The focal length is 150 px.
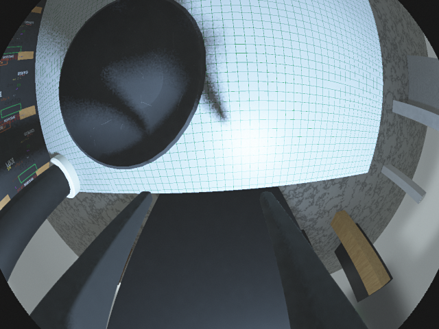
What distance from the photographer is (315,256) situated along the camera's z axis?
40 mm

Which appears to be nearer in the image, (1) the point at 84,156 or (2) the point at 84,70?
(2) the point at 84,70

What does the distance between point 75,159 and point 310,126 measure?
363 millimetres

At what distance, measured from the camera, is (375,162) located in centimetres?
115.0

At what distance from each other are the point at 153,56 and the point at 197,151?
0.396 ft

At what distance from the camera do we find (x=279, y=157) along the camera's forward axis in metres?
0.178

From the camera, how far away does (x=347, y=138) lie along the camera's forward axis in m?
0.165

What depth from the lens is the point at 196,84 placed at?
113 mm

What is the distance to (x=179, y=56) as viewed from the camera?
116mm

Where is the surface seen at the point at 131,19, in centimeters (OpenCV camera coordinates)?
(-8.7, -14.4, 8.1)

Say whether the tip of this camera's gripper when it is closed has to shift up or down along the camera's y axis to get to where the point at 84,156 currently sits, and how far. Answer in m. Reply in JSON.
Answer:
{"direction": "up", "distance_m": 0.034}

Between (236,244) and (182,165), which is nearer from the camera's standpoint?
(182,165)

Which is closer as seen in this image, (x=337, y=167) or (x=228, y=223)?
(x=337, y=167)

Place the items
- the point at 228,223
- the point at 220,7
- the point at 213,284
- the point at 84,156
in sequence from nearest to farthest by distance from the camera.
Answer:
the point at 220,7, the point at 84,156, the point at 213,284, the point at 228,223

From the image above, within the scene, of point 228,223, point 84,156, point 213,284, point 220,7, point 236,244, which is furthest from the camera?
point 228,223

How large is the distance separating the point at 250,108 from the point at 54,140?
34.0 cm

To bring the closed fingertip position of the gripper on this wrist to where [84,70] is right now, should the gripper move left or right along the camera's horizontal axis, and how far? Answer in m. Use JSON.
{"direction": "left", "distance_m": 0.145}

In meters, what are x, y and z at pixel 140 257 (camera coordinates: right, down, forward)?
(-0.292, 0.345, 0.435)

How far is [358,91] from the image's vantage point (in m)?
0.131

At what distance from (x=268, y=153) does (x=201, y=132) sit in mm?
82

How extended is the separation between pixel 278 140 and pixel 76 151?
1.009ft

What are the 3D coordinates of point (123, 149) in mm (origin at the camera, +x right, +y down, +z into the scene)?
(-104, -17, 139)

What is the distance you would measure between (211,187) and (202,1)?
0.232 meters

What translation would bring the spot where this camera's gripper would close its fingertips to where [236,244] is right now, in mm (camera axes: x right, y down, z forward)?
(70, 269, 396)

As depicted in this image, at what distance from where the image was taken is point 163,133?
138mm

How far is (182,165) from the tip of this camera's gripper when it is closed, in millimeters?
99

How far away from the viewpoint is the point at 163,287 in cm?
33.8
